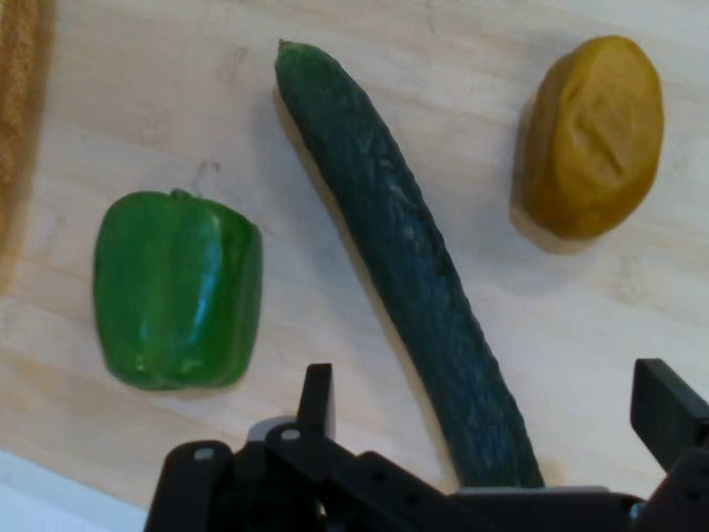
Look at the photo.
If the dark green cucumber and the green bell pepper at <178, 266> traded places, would the green bell pepper at <178, 266> end up to the left or right of the dark green cucumber?
Answer: right
Were the green bell pepper at <178, 266> swapped with the yellow-brown fruit at <594, 137>, would the green bell pepper at <178, 266> move toward the right side of the frame?
Answer: yes
Right or left: which direction should I push the yellow-brown fruit at <594, 137> to widen its gap from the photo's centre line?
Answer: right
